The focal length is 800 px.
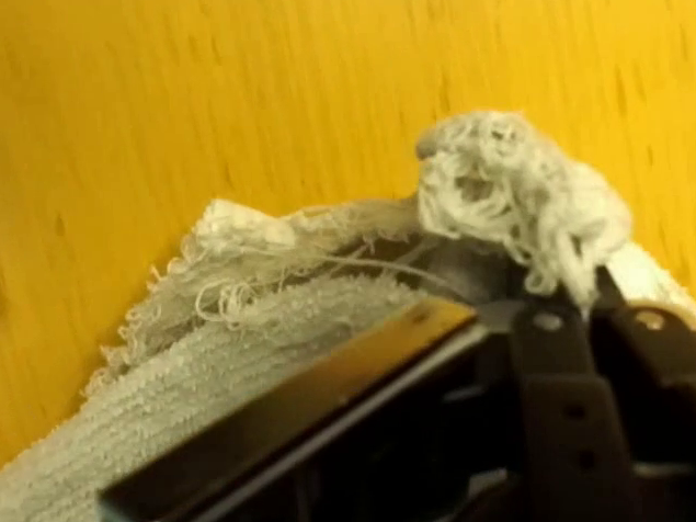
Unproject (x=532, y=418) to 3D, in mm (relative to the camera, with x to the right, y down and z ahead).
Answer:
(22, 19, 95)

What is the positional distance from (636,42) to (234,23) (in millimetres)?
138

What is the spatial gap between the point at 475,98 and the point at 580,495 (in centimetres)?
21.1

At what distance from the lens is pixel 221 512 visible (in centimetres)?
8.9

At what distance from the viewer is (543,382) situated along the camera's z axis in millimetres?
102

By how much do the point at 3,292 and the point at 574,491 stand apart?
0.258m

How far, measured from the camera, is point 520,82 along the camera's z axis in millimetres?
271

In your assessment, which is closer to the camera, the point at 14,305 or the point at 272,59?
the point at 272,59

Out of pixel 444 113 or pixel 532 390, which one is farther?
pixel 444 113

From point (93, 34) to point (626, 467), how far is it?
23.9 cm

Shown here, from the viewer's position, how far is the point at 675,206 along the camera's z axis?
0.921 feet

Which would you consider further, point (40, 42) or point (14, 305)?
point (14, 305)

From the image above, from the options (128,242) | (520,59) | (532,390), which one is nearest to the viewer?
(532,390)

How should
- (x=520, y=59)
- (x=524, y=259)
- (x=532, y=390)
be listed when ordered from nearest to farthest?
1. (x=532, y=390)
2. (x=524, y=259)
3. (x=520, y=59)

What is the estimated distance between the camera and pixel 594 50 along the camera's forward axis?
26.7cm

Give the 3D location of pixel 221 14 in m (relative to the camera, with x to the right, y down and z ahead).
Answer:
(-0.042, -0.082, 0.268)

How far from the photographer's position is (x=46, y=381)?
0.994 feet

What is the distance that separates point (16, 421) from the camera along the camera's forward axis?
0.307m

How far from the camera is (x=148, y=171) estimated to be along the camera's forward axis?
0.928ft

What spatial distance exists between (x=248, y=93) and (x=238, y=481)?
0.201 metres

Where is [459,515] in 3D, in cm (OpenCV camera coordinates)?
(1.2, 2.8, 9.0)

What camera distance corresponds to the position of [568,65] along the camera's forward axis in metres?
0.269
